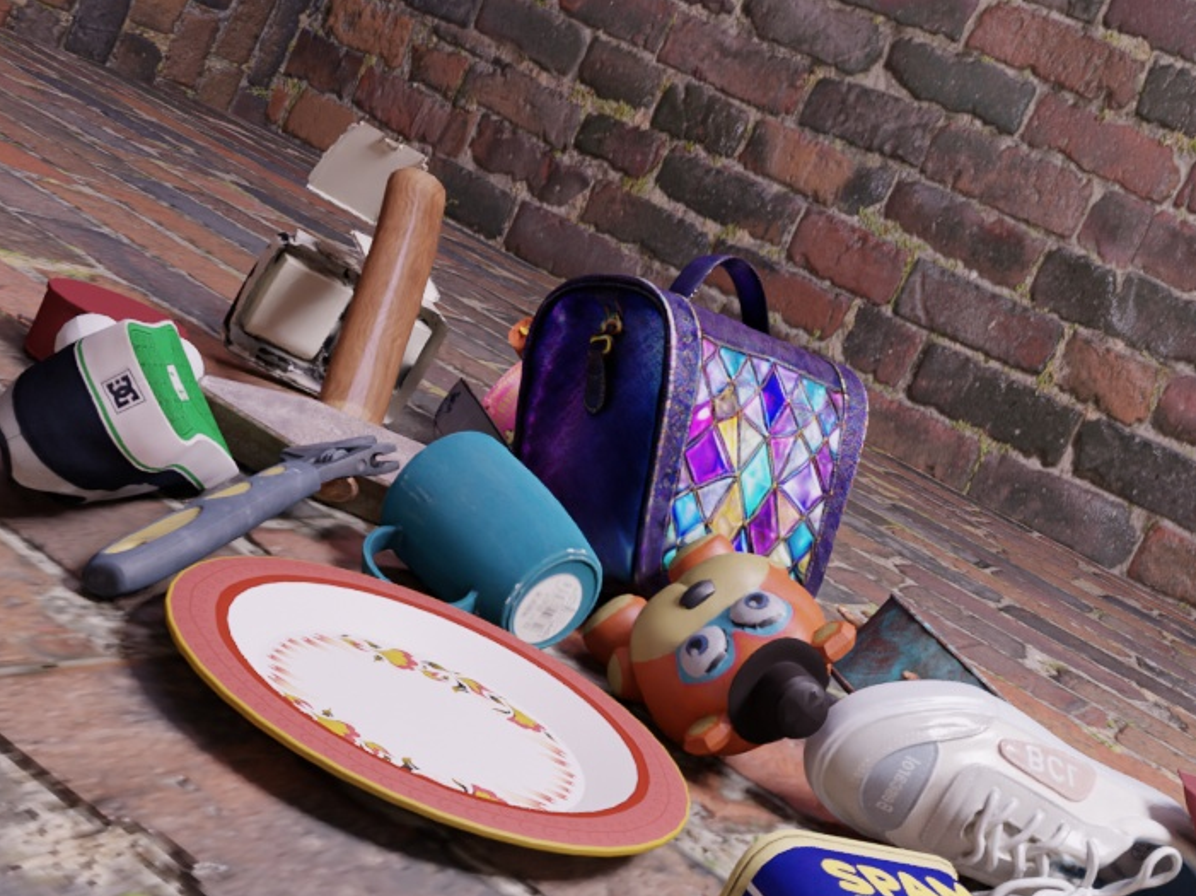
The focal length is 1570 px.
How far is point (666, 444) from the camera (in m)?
0.92
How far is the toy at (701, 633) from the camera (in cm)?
79.8
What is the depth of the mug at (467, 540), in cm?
80.8
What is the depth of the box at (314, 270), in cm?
116.1
